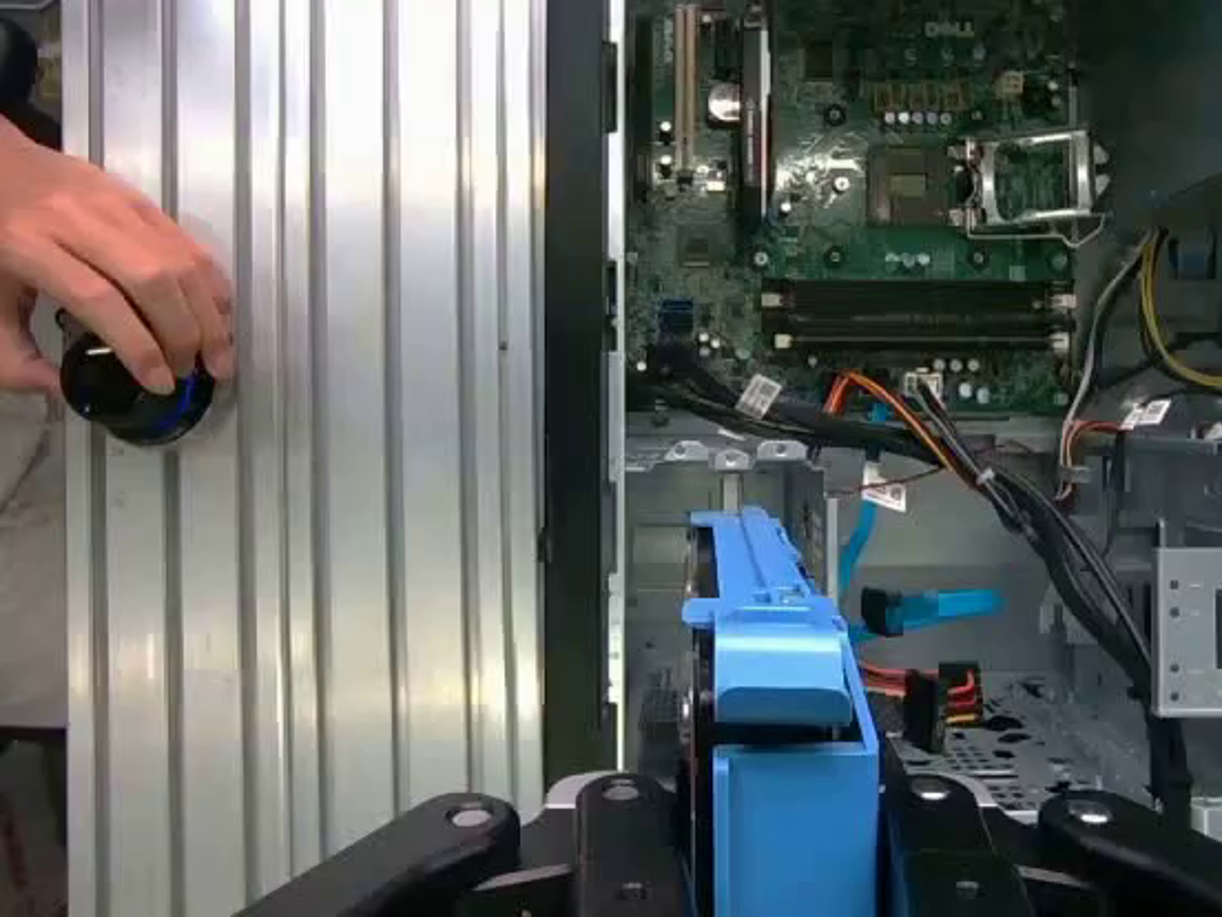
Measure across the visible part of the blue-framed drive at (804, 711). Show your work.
Physical size ≈ 2.0 cm
Opposite edges: (715, 721), (867, 705)
Size in the image = √((867 − 715)² + (721 − 705)²) = 153 px
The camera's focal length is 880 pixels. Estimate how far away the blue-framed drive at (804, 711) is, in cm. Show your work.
Distance from the camera = focal length × physical size / size in the image = 880 × 2.0 / 153 = 11.5 cm
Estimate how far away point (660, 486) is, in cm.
47.2
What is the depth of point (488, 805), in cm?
10.8
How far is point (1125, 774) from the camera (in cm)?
35.7
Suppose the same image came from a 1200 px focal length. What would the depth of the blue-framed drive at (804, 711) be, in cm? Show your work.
Distance from the camera = focal length × physical size / size in the image = 1200 × 2.0 / 153 = 15.7 cm
